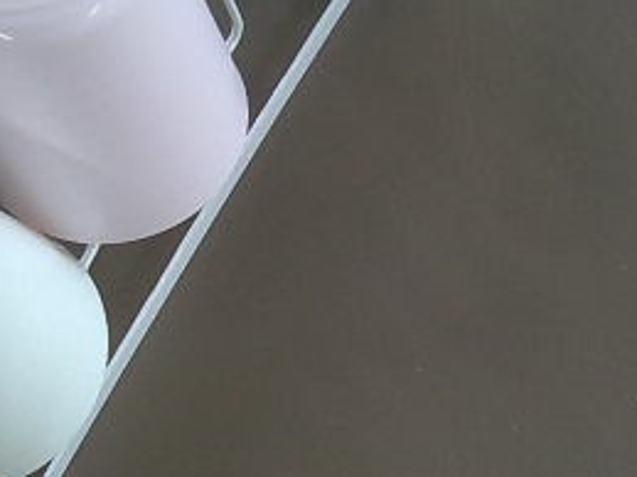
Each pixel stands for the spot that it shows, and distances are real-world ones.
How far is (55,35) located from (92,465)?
182mm

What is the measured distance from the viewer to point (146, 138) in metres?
0.280

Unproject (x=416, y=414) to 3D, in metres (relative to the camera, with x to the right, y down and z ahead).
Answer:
(0.033, 0.059, 0.383)

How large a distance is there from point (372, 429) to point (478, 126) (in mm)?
113

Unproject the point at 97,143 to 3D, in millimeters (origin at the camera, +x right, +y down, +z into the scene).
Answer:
(-51, -22, 275)

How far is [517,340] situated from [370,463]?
0.066 metres

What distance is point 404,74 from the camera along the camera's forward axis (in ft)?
1.349

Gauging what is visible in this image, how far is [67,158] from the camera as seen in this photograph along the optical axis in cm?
27.8

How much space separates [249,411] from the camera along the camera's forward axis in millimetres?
386

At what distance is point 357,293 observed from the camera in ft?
1.292

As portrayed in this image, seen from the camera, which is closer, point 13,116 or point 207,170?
point 13,116

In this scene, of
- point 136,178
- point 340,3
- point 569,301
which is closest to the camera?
point 136,178

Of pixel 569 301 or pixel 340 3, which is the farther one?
pixel 340 3

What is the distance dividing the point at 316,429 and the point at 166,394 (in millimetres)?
52

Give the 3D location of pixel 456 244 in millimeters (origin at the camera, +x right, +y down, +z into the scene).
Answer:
(48, 2, 396)

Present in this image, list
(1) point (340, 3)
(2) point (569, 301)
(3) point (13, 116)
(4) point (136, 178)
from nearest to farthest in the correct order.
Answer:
(3) point (13, 116) → (4) point (136, 178) → (2) point (569, 301) → (1) point (340, 3)

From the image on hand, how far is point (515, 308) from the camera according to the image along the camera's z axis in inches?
15.34

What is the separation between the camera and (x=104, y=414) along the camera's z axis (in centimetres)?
38.9

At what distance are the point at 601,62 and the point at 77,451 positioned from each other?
0.743 ft

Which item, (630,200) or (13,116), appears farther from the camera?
(630,200)

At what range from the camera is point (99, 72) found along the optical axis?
259 mm

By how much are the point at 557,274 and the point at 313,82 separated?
0.109 meters

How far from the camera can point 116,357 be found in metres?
0.390
